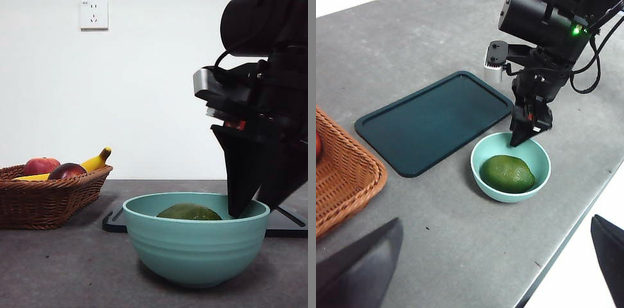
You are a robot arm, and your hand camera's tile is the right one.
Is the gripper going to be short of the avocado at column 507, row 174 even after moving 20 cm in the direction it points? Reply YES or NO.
YES

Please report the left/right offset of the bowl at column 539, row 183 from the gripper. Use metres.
0.062 m to the right, roughly.

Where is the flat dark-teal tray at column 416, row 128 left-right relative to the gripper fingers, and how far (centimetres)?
About 14.6 cm to the left.

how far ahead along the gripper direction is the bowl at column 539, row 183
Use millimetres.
292 mm more.

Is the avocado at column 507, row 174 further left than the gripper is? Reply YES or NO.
NO

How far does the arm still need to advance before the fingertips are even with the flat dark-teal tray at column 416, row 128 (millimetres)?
402 mm along the approach axis.

